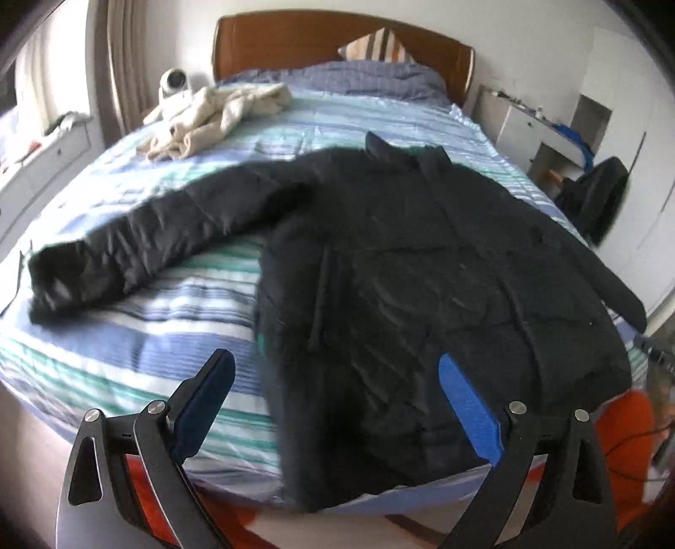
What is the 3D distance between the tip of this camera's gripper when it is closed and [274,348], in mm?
71

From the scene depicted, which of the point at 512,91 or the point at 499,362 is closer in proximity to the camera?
the point at 499,362

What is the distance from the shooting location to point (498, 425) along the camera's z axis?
0.184 feet

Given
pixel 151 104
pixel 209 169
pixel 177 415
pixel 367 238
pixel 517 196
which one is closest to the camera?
pixel 177 415

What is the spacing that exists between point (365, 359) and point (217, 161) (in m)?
0.450

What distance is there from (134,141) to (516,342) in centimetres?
97.2

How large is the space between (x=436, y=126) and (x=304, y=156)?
0.756 metres

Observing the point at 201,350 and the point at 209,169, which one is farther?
the point at 209,169

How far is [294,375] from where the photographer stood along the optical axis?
168mm

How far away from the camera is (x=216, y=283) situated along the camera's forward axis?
258 mm

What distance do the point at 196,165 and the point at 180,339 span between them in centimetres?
36.6

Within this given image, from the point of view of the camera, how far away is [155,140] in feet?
1.530

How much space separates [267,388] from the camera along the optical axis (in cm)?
16.3

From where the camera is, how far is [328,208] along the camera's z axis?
1.071 ft

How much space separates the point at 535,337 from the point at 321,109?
0.935 metres

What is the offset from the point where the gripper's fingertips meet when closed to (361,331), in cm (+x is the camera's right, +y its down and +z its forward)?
(2.2, 0.7, 7.9)

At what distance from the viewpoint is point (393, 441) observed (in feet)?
0.488

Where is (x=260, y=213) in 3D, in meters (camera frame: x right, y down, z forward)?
(-0.089, -0.079, 0.293)

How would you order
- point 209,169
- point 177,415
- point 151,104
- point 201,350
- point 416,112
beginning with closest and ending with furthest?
point 177,415 < point 201,350 < point 209,169 < point 416,112 < point 151,104

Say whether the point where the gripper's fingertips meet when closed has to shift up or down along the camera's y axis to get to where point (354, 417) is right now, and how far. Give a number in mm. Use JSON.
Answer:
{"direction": "down", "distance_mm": 55}

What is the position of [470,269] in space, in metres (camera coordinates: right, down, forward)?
(0.151, -0.011, 0.265)

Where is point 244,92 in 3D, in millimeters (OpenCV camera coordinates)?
(-294, -607, 646)

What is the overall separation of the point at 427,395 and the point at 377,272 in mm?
126

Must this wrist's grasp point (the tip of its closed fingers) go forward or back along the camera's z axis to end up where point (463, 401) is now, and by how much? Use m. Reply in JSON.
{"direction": "back", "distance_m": 0.051}

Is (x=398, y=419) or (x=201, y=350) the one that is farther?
(x=201, y=350)

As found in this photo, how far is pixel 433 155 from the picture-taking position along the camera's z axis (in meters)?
0.514

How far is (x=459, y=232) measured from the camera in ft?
1.096
